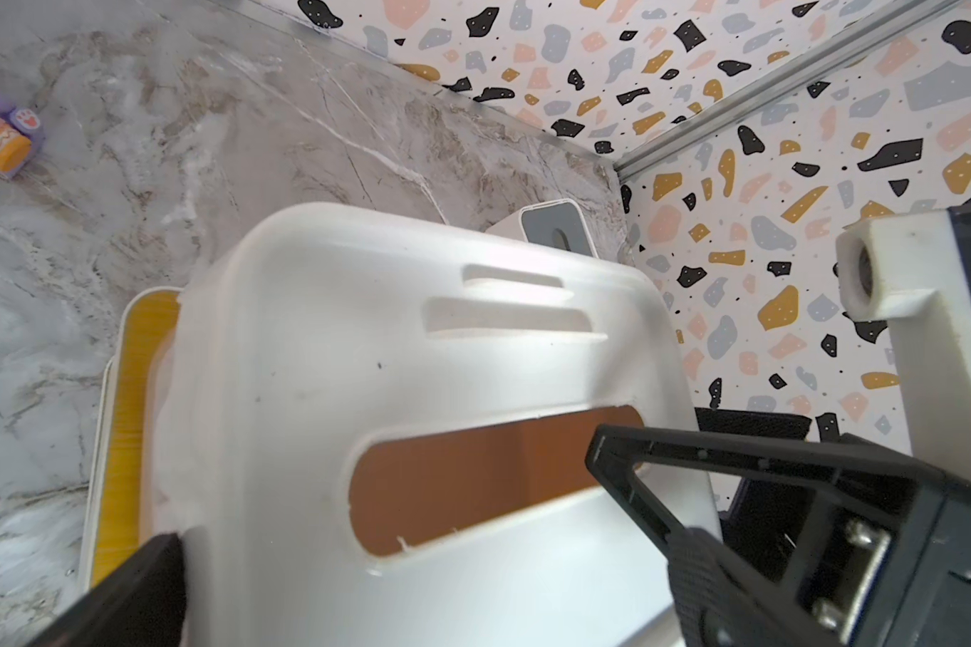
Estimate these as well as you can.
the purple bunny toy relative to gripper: 0.256 m left; 0.035 m up; 0.226 m forward
